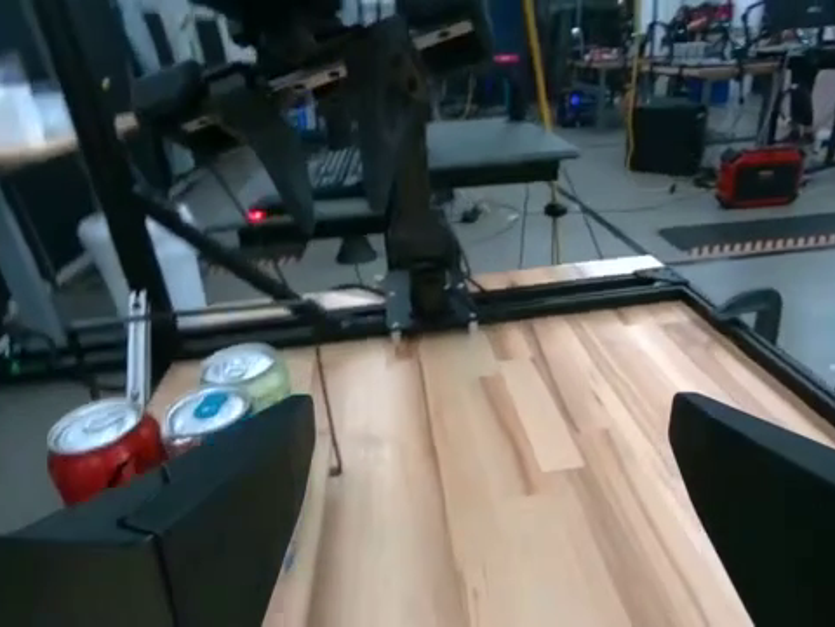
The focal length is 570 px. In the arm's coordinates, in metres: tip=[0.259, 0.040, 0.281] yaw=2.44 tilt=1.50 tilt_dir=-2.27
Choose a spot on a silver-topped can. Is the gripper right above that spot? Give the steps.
Silver-topped can: pixel (216, 406)
Going straight down, the gripper lands: below the image
Gap right in the image ≈ -0.157 m
Gap up in the image ≈ 0.193 m
Image right, in the arm's axes = (cos(yaw), sin(yaw)) = (cos(2.44), sin(2.44)) = (-0.764, 0.645)
Image up, in the arm's axes = (-sin(yaw), cos(yaw)) = (-0.645, -0.764)
Move = gap right · image right + gap up · image up = -0.157 · (-0.764, 0.645) + 0.193 · (-0.645, -0.764) = (-0.005, -0.249) m
Target = tip + move = (0.259, 0.040) + (-0.005, -0.249) = (0.254, -0.209) m
Length of the move = √((-0.005)² + (-0.249)²) = 0.249 m
Lined up (within 0.02 m)? 0.249 ≥ 0.02, so no
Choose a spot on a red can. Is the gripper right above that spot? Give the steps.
Red can: pixel (105, 438)
Going straight down, the gripper lands: below the image
Gap right in the image ≈ -0.227 m
Gap up in the image ≈ 0.187 m
Image right, in the arm's axes = (cos(yaw), sin(yaw)) = (cos(2.44), sin(2.44)) = (-0.764, 0.645)
Image up, in the arm's axes = (-sin(yaw), cos(yaw)) = (-0.645, -0.764)
Move = gap right · image right + gap up · image up = -0.227 · (-0.764, 0.645) + 0.187 · (-0.645, -0.764) = (0.053, -0.289) m
Target = tip + move = (0.259, 0.040) + (0.053, -0.289) = (0.312, -0.249) m
Length of the move = √(0.053² + (-0.289)²) = 0.294 m
Lined up (within 0.02 m)? 0.294 ≥ 0.02, so no
